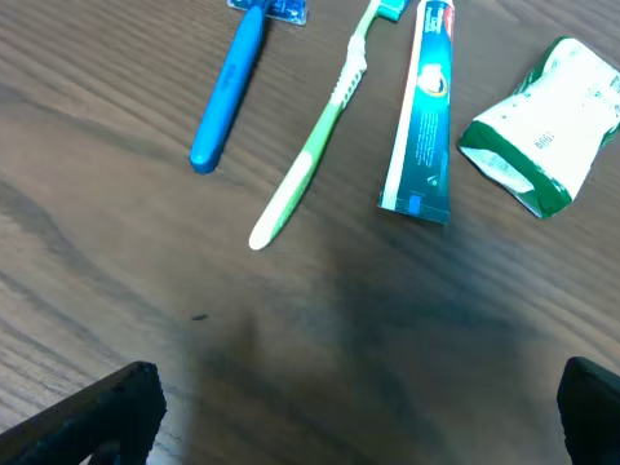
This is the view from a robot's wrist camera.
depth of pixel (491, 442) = 16 cm
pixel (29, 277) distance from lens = 17 cm
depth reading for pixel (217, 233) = 18 cm
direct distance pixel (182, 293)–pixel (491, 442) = 14 cm
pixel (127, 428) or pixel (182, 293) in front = pixel (127, 428)
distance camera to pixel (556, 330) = 17 cm
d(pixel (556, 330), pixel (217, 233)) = 15 cm
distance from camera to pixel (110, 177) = 19 cm
